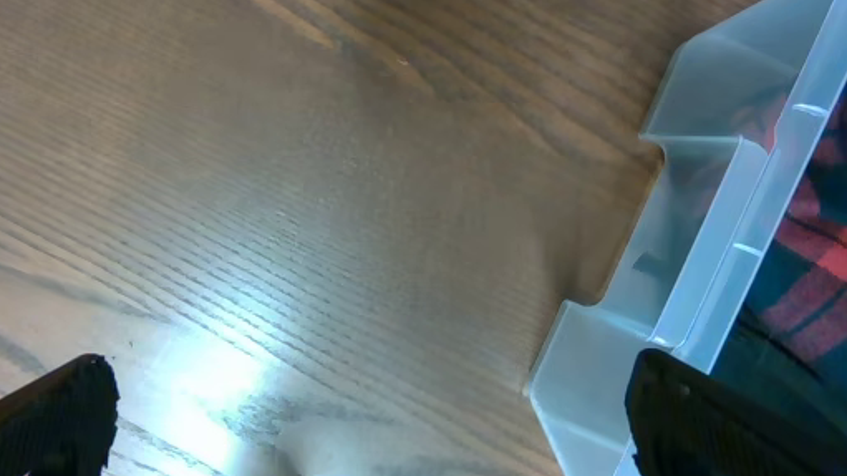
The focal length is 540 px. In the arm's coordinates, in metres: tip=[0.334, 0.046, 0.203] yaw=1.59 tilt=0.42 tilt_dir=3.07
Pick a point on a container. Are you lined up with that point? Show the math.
Container: pixel (841, 17)
Where the gripper would land: (343, 235)
Error right in the picture ≈ 0.161 m
Error up in the picture ≈ 0.090 m
Picture right, in the arm's axes = (cos(yaw), sin(yaw)) = (cos(1.59), sin(1.59)) = (-0.019, 1.000)
Picture up, in the arm's axes = (-sin(yaw), cos(yaw)) = (-1.000, -0.019)
Move = error right × picture right + error up × picture up = 0.161 × (-0.019, 1.000) + 0.090 × (-1.000, -0.019) = (-0.093, 0.159) m
Target = tip + move = (0.334, 0.046) + (-0.093, 0.159) = (0.241, 0.205) m
Length of the move = √((-0.093)² + 0.159²) = 0.184 m
Lined up (within 0.02 m)? 0.184 ≥ 0.02, so no
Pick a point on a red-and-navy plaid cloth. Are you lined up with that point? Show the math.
Red-and-navy plaid cloth: pixel (817, 289)
Where the gripper would land: (343, 235)
Error right in the picture ≈ 0.214 m
Error up in the picture ≈ -0.014 m
Picture right, in the arm's axes = (cos(yaw), sin(yaw)) = (cos(1.59), sin(1.59)) = (-0.019, 1.000)
Picture up, in the arm's axes = (-sin(yaw), cos(yaw)) = (-1.000, -0.019)
Move = error right × picture right + error up × picture up = 0.214 × (-0.019, 1.000) + (-0.014) × (-1.000, -0.019) = (0.010, 0.214) m
Target = tip + move = (0.334, 0.046) + (0.010, 0.214) = (0.344, 0.260) m
Length of the move = √(0.010² + 0.214²) = 0.214 m
Lined up (within 0.02 m)? 0.214 ≥ 0.02, so no
